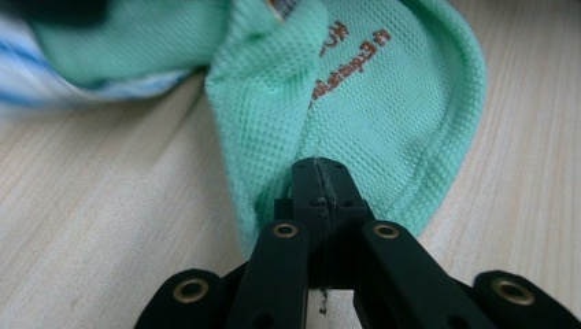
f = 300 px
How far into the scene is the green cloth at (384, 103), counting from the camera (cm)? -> Approx. 13.2 centimetres
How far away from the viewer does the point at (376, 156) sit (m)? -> Approx. 0.122 metres
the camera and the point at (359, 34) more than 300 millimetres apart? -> No
